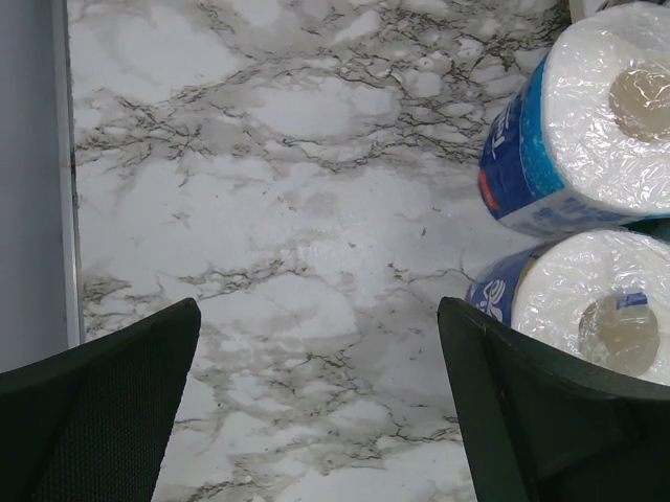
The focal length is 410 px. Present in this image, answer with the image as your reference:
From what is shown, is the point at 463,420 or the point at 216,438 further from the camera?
the point at 216,438

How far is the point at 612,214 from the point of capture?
21.0 centimetres

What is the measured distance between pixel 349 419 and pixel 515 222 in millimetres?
187

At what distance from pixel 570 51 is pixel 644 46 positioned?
3.5 cm

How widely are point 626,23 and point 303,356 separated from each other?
0.912 feet

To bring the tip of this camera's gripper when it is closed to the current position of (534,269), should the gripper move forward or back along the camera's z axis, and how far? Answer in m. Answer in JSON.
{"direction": "forward", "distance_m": 0.057}

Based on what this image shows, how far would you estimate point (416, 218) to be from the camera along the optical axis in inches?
12.33

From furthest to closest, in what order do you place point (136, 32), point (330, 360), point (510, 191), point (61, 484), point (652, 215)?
point (136, 32)
point (330, 360)
point (510, 191)
point (652, 215)
point (61, 484)

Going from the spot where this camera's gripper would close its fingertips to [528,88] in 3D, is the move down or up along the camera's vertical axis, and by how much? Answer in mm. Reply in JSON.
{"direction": "up", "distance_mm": 112}

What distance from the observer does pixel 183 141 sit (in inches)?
12.97

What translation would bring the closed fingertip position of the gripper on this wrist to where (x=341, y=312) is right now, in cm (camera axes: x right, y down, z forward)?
(0.9, 2.3, 16.2)

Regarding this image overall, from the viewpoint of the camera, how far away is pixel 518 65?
0.318 meters

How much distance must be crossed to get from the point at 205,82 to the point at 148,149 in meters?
0.072

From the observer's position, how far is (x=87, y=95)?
338 mm

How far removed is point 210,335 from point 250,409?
0.210ft

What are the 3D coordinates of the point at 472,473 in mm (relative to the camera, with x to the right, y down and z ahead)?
(38, 62, 116)

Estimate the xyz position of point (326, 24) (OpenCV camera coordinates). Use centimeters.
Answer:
(-1.0, -18.8, 33.0)

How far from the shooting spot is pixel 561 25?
1.047 feet

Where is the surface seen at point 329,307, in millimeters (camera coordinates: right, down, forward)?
(-7, 39, 312)

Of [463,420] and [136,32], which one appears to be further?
[136,32]

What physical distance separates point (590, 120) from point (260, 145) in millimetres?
226

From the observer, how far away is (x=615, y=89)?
20.2 centimetres

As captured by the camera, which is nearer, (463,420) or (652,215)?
(463,420)

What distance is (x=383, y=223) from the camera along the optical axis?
0.314 metres

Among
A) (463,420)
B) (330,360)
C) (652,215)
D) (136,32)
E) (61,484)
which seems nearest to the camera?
(61,484)

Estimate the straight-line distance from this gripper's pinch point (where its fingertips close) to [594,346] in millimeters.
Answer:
144

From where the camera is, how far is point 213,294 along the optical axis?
31.8cm
